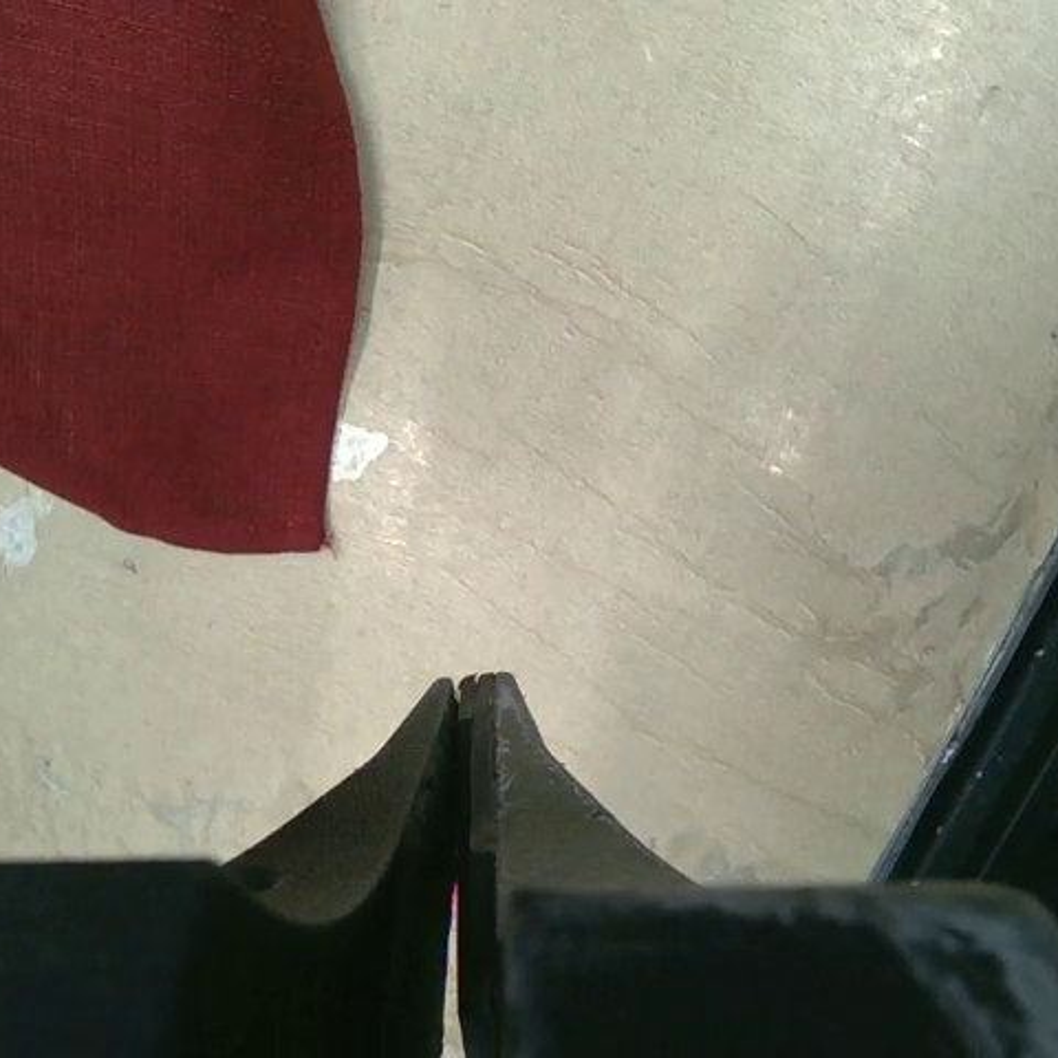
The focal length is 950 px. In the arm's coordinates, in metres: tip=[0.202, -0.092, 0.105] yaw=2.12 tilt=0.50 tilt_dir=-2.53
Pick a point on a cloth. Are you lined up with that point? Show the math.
Cloth: pixel (7, 199)
Going straight down, the gripper lands at: (505, 510)
Offset right in the picture: about -0.111 m
Offset up in the picture: about 0.074 m
Picture right, in the arm's axes = (cos(yaw), sin(yaw)) = (cos(2.12), sin(2.12)) = (-0.522, 0.853)
Picture up, in the arm's axes = (-sin(yaw), cos(yaw)) = (-0.853, -0.522)
Move = offset right * picture right + offset up * picture up = -0.111 * (-0.522, 0.853) + 0.074 * (-0.853, -0.522) = (-0.005, -0.133) m
Target = tip + move = (0.202, -0.092) + (-0.005, -0.133) = (0.197, -0.225) m
Distance to move = sqrt((-0.005)^2 + (-0.133)^2) = 0.133 m
Lined up (within 0.02 m)? 0.133 >= 0.02, so no
